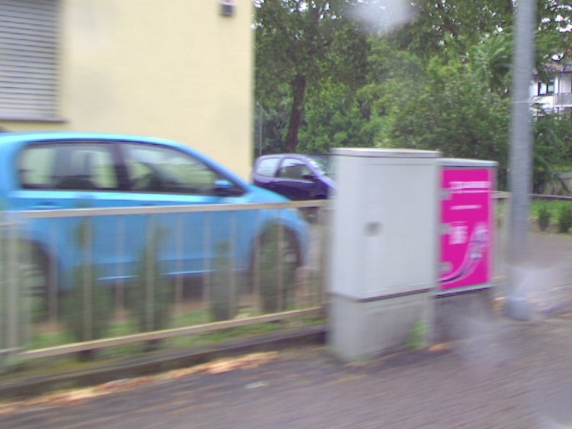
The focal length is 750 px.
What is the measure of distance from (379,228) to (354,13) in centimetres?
3074

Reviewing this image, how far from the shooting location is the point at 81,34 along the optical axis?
8.60 metres

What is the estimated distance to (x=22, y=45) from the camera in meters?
8.52

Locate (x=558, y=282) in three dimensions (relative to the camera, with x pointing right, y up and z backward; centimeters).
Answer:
(286, -68, -774)

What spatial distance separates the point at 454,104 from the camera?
18.6m

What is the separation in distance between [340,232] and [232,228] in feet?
6.63

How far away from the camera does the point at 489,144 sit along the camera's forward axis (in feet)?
63.8

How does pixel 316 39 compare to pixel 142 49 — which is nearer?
pixel 142 49

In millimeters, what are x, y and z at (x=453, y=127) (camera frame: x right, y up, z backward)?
(4405, 2185, -19293)

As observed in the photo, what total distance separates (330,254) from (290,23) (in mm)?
31730

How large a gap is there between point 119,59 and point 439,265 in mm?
5049

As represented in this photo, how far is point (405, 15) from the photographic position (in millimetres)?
32824

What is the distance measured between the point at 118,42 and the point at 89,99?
0.75 m

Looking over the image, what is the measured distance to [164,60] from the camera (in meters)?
9.28

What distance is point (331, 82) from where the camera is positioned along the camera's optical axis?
46.6 m

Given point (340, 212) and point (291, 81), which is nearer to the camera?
point (340, 212)

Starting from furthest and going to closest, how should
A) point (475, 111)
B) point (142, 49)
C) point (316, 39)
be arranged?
point (316, 39) → point (475, 111) → point (142, 49)

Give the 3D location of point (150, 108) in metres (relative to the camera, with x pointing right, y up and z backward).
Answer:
(-1.63, 1.25, -9.21)

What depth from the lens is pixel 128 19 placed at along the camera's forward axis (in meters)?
8.95

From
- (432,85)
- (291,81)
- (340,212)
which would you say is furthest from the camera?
(291,81)

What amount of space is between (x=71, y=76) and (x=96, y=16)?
2.41ft

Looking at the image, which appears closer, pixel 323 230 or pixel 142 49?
pixel 323 230

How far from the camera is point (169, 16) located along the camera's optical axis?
9.28 meters
